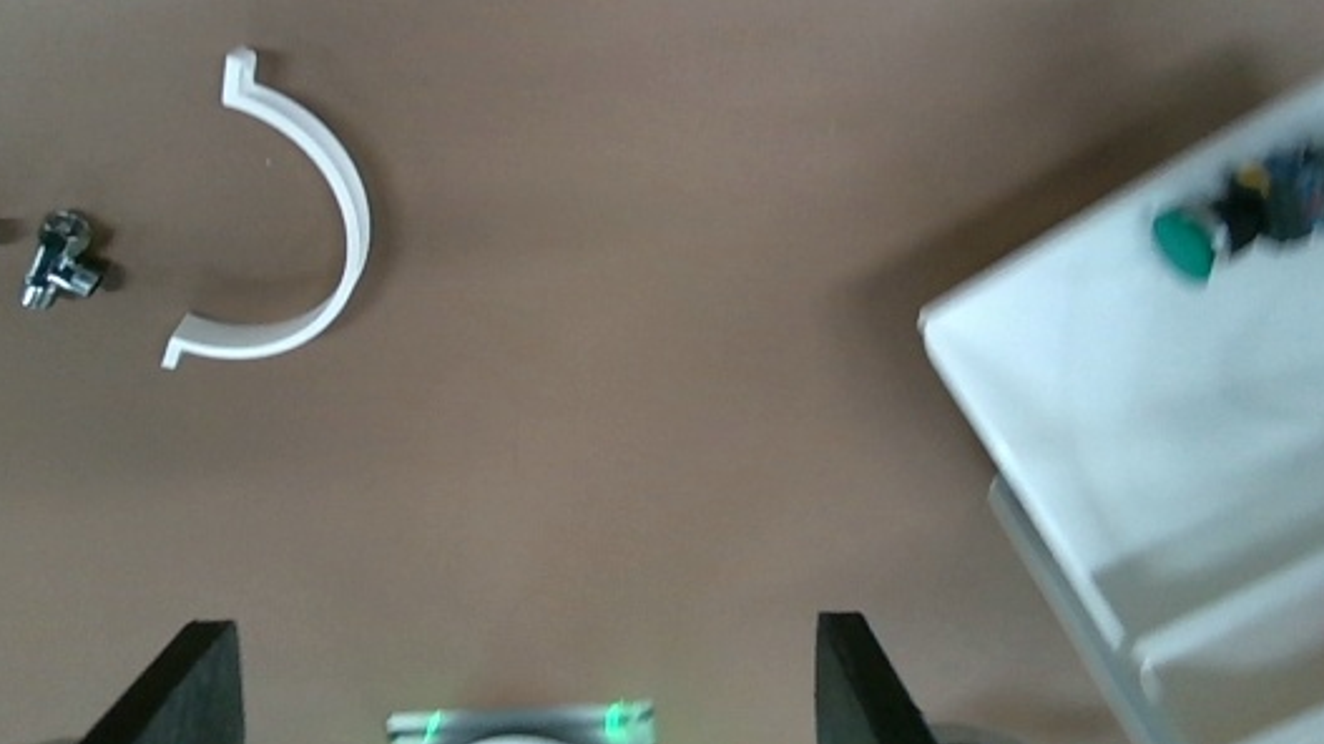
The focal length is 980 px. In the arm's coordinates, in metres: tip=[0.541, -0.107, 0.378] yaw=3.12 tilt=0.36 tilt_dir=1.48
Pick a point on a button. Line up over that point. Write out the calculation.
Button: pixel (1187, 240)
Where the gripper would land: (591, 75)
Gap right in the picture ≈ 0.282 m
Gap up in the picture ≈ -0.061 m
Picture right, in the arm's axes = (cos(yaw), sin(yaw)) = (cos(3.12), sin(3.12)) = (-1.000, 0.022)
Picture up, in the arm's axes = (-sin(yaw), cos(yaw)) = (-0.022, -1.000)
Move = gap right × picture right + gap up × picture up = 0.282 × (-1.000, 0.022) + (-0.061) × (-0.022, -1.000) = (-0.281, 0.067) m
Goal = tip + move = (0.541, -0.107) + (-0.281, 0.067) = (0.260, -0.040) m
Distance to move = √((-0.281)² + 0.067²) = 0.289 m
Lined up before the move (within 0.02 m)? 0.289 ≥ 0.02, so no
